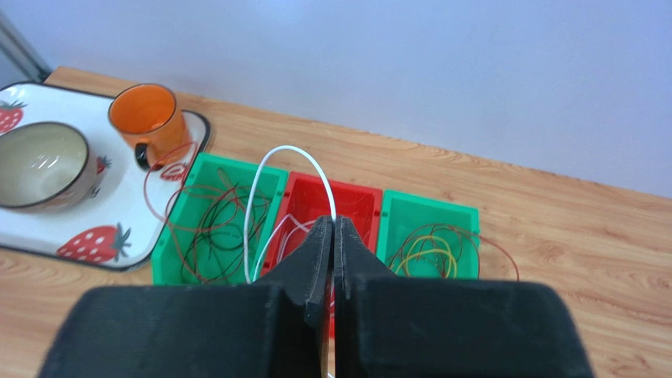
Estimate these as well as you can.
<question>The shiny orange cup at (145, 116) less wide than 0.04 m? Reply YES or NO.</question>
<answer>NO</answer>
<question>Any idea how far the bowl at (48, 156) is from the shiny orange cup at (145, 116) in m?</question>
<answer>0.138 m</answer>
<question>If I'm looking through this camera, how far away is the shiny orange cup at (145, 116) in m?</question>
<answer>0.504 m</answer>
